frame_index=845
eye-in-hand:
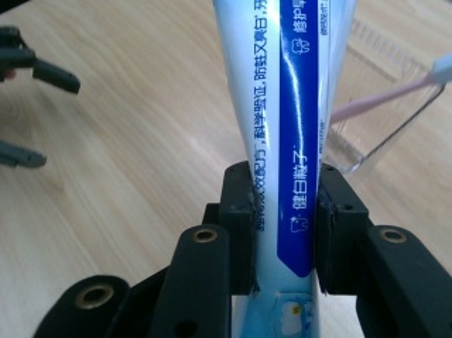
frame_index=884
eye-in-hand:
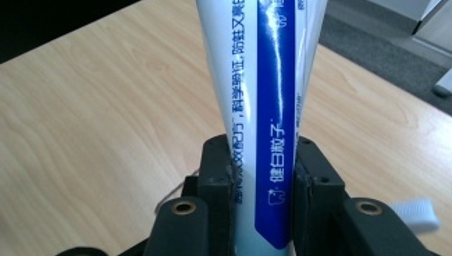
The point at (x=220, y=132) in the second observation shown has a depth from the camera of 35 cm.
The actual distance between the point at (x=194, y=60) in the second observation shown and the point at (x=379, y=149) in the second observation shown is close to 26 cm.
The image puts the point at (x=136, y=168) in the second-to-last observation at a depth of 31 cm.
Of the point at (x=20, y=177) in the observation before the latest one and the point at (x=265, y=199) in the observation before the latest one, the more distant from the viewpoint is the point at (x=20, y=177) in the observation before the latest one.
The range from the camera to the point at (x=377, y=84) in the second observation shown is 39 cm.
